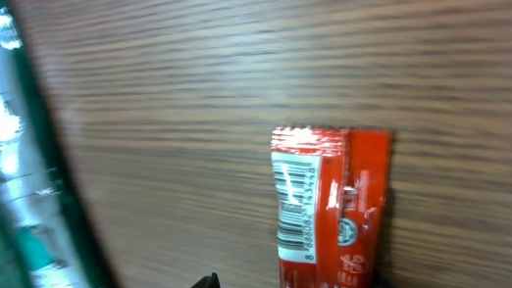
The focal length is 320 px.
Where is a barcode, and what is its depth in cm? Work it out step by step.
Location: (296, 168)
Edge pixels: (291, 260), (296, 155)
Size in pixels = √((296 − 291)² + (260 − 155)²) = 105 px
Real size ≈ 3.1 cm
Depth = focal length × real size ÷ size in pixels = 320 × 3.1 ÷ 105 = 9.4 cm
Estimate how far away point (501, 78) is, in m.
0.071
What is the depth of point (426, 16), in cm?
7.4
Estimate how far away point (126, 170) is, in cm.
13.7
